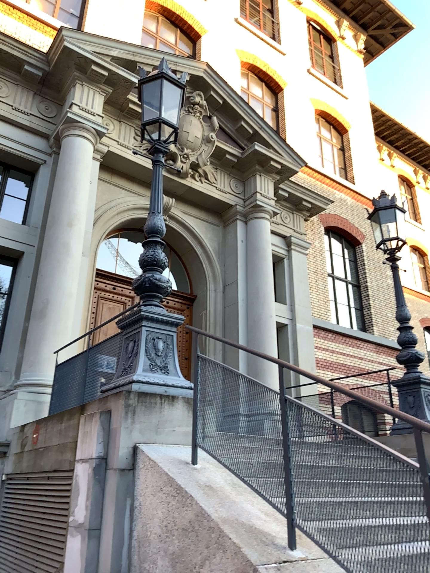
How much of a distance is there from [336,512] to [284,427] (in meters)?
0.57

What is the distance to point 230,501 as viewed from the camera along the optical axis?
9.41 ft

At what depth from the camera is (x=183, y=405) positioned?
389 centimetres

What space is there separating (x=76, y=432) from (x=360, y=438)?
246 cm

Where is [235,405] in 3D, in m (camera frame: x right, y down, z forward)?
(0.14, 0.84, 3.20)

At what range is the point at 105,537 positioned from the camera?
3.29 metres

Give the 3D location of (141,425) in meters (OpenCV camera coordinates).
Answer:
(-0.55, 1.10, 3.61)

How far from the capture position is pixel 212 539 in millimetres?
2568

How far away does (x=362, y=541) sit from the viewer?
2074mm

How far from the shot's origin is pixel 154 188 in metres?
4.87

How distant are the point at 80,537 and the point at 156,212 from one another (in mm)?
2939

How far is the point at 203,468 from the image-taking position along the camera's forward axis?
3.32 m

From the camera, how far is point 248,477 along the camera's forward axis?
295 cm

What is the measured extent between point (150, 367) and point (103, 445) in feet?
2.48

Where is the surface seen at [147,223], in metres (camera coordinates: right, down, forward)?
(-0.67, -0.57, 4.78)

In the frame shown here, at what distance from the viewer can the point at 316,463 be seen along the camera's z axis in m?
2.44

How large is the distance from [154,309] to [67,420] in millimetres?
1224
